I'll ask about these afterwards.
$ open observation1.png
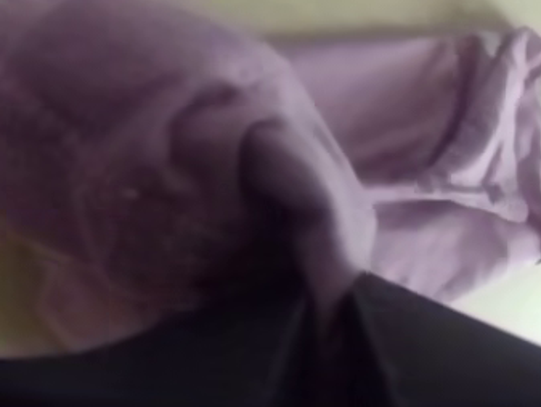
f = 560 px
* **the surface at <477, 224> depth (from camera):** 34.4cm
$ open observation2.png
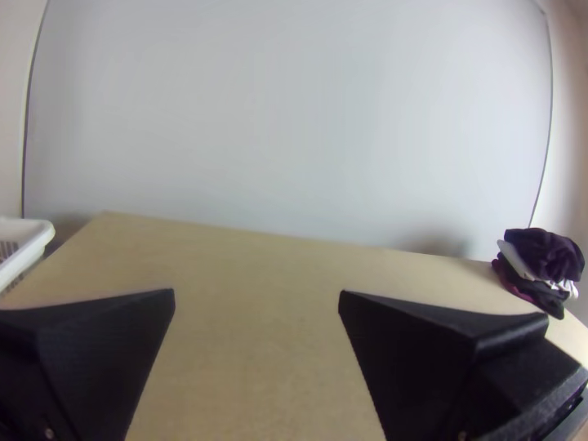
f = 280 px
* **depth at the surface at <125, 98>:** 51.4cm
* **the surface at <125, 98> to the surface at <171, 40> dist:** 17.0cm
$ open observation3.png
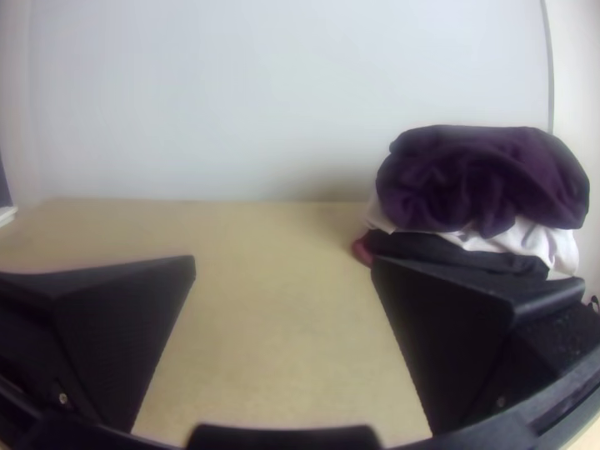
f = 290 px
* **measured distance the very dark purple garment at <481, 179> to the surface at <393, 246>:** 13.3cm
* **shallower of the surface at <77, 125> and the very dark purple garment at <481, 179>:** the very dark purple garment at <481, 179>
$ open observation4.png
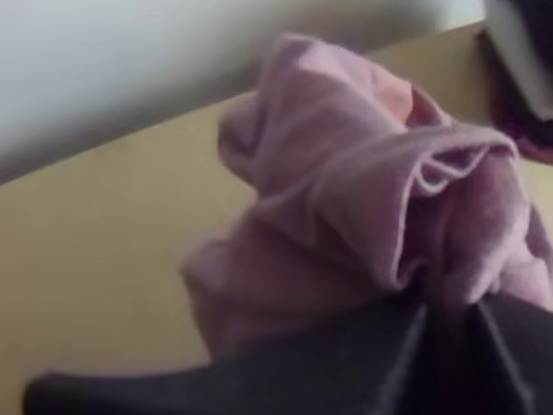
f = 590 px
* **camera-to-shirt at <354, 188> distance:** 9.9cm
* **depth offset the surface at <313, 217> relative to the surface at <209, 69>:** -60.4cm
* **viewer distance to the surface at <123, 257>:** 48.9cm
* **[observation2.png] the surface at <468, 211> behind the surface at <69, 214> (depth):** 24.5cm
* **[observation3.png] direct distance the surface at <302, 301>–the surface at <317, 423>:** 15.1cm
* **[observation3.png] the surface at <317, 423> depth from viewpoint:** 17.7cm
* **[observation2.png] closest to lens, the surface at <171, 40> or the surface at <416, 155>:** the surface at <171, 40>
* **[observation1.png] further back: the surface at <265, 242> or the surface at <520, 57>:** the surface at <520, 57>
